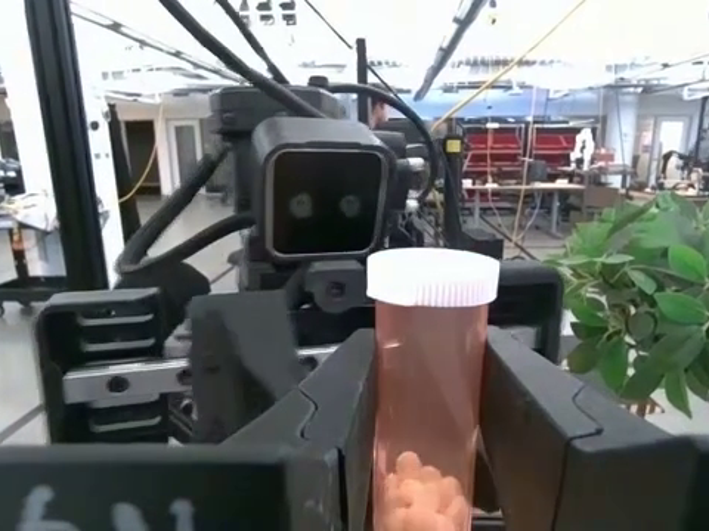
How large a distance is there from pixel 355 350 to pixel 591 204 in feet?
17.952

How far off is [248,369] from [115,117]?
5465 millimetres

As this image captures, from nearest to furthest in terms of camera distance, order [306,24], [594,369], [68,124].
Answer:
[594,369]
[68,124]
[306,24]

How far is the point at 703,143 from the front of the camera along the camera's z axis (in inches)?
179.97

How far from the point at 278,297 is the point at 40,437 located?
2703 millimetres

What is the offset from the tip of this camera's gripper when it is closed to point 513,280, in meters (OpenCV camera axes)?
(0.047, -0.013, 0.075)

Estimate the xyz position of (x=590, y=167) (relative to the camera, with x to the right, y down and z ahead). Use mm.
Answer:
(2465, -1025, 4891)

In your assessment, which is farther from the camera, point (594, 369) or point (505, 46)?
point (505, 46)

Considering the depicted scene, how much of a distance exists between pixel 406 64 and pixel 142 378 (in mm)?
4722

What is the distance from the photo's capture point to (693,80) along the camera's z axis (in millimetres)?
4637

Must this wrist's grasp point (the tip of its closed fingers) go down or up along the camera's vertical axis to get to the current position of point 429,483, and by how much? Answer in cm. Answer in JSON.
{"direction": "down", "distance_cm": 2.5}

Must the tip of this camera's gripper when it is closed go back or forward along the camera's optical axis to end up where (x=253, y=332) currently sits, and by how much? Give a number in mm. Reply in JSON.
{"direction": "forward", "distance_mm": 35}

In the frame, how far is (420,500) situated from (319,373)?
0.123ft

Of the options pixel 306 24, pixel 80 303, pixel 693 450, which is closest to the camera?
pixel 693 450

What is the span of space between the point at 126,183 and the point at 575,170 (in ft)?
14.997

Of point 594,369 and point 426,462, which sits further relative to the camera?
point 594,369

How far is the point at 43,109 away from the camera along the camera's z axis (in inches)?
20.23

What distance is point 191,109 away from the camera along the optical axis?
499.0cm

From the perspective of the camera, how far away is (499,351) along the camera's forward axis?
8.9 cm

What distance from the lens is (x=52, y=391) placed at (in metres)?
0.155

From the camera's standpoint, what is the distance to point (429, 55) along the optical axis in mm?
4306

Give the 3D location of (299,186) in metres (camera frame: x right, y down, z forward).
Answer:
(-0.020, -0.028, 0.173)

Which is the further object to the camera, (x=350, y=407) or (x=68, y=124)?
(x=68, y=124)

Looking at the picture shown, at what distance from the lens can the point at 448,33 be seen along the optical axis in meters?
4.008

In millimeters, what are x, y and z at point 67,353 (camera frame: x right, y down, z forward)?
(-93, 29, 158)

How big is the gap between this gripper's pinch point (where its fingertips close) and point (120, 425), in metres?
0.119

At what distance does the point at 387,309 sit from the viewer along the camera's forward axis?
9.4cm
